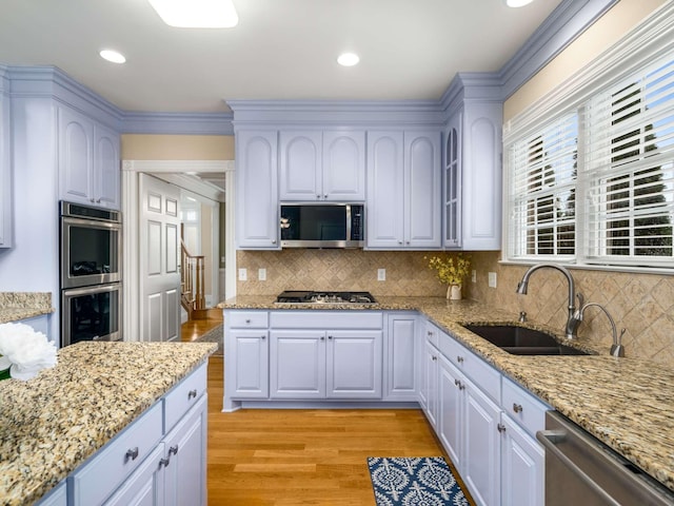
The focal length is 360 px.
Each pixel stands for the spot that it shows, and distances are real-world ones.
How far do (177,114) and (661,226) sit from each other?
3731 mm

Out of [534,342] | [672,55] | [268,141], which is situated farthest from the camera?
[268,141]

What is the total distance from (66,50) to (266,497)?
3.09m

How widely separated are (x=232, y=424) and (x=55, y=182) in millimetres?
2286

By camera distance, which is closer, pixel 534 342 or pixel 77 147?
pixel 534 342

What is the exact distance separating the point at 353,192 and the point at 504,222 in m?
1.26

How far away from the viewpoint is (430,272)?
3518 millimetres

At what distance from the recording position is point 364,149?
3195 millimetres

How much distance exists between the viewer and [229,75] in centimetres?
269

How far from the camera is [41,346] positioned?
81 cm

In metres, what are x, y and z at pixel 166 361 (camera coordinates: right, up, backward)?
(-0.67, -0.42, -1.40)

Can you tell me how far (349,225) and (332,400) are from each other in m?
1.48

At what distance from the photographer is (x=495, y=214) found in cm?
273

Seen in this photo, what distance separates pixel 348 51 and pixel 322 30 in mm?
267

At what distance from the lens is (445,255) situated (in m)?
3.51

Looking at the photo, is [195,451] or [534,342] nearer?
[195,451]

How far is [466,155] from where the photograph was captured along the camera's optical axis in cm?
274

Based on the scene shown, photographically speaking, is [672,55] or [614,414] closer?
[614,414]

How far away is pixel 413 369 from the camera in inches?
116

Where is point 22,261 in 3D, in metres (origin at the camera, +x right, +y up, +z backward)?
(-2.37, -0.07, -2.70)

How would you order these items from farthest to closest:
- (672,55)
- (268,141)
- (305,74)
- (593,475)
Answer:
(268,141) > (305,74) > (672,55) > (593,475)

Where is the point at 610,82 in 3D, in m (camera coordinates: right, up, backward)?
(1.28, 0.80, -1.68)

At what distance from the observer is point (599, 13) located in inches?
67.8
